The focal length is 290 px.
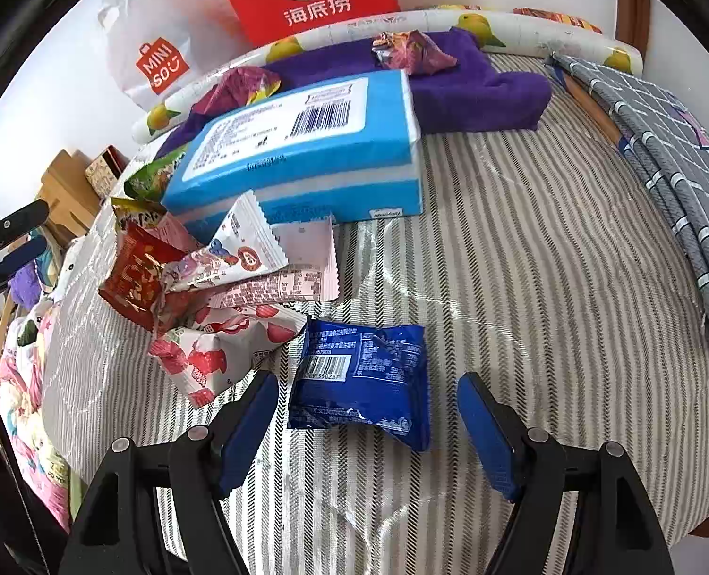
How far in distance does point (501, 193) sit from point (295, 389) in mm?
159

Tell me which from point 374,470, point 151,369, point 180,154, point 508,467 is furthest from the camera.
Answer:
point 180,154

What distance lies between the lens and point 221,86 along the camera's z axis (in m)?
0.24

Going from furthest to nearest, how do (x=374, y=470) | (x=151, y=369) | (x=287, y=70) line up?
1. (x=287, y=70)
2. (x=151, y=369)
3. (x=374, y=470)

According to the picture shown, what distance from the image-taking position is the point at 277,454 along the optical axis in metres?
0.12

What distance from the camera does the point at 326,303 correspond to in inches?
5.80

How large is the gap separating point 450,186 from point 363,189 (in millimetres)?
61

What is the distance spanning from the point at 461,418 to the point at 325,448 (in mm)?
62

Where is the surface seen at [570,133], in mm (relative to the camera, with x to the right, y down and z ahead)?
(180, -134, 170)

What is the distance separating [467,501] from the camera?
0.09 metres

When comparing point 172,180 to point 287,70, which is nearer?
point 172,180

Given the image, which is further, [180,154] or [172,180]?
[180,154]

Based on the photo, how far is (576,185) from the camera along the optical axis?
146 millimetres

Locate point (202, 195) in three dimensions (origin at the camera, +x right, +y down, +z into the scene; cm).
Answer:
(-8.8, -5.4, 14.6)

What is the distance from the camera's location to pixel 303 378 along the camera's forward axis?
4.79 inches

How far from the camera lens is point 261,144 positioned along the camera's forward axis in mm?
135

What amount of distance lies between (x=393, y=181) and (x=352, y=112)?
0.04 meters

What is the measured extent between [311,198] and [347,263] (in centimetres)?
4.0

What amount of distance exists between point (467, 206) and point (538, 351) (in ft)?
0.30

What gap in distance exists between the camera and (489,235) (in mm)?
144

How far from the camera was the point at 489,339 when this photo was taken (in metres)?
0.12

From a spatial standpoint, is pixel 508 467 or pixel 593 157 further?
pixel 593 157

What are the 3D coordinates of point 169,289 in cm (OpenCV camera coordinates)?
(-10.5, 0.0, 14.1)
